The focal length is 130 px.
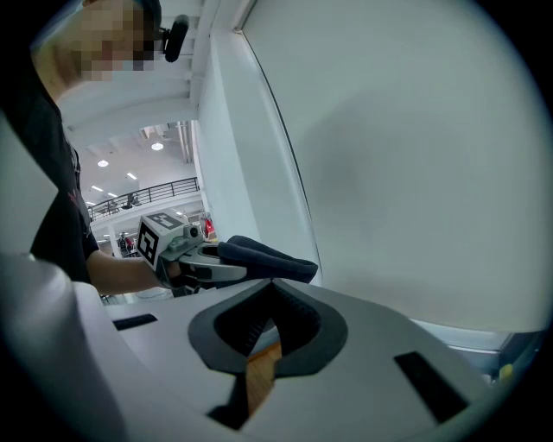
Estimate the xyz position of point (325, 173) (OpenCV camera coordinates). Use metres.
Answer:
(0.169, -0.145, 0.415)

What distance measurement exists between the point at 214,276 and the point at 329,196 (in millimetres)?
404

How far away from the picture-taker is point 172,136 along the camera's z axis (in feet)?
14.358

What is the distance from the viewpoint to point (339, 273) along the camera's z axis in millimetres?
454

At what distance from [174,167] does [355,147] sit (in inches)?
294.10

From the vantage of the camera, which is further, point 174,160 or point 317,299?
point 174,160

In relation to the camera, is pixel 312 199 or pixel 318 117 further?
pixel 312 199

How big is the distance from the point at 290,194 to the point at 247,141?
27.0cm

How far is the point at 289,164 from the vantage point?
532 mm

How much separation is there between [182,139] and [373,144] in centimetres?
662.3

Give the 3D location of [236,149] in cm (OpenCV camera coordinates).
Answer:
(-14.1, -24.3, 43.2)

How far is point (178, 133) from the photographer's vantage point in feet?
14.291

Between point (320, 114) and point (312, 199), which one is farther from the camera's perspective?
point (312, 199)

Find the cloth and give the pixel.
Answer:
(269, 256)

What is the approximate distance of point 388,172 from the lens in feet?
0.820

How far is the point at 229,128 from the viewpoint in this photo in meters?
0.447

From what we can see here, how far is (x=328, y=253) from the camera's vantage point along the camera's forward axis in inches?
19.03

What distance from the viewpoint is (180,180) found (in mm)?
5586
